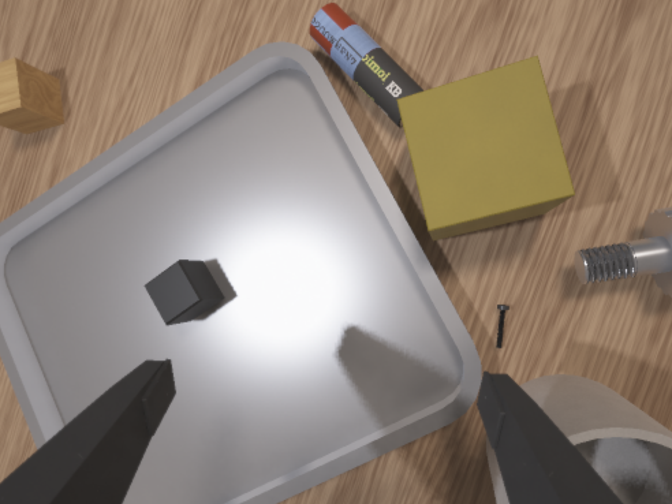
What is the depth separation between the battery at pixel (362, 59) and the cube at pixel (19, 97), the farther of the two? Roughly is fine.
Relative to the battery at pixel (362, 59), the cube at pixel (19, 97) is further back by 4 cm.
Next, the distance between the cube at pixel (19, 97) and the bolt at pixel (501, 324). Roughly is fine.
The real-world distance between the cube at pixel (19, 97) and the bolt at pixel (501, 324) is approximately 29 cm.
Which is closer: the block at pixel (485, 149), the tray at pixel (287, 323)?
In the depth comparison of the block at pixel (485, 149) and the tray at pixel (287, 323), the closer one is the block.
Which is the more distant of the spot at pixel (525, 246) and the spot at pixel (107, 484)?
Looking at the spot at pixel (525, 246) and the spot at pixel (107, 484), the one further back is the spot at pixel (525, 246).
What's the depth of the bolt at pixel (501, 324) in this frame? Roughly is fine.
The camera is separated from the bolt at pixel (501, 324) by 21 cm.
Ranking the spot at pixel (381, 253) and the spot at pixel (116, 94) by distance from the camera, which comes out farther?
Of the spot at pixel (381, 253) and the spot at pixel (116, 94), the one with the larger depth is the spot at pixel (116, 94).
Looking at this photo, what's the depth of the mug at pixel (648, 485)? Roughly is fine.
The range from the camera to the mug at pixel (648, 485) is 19 cm.
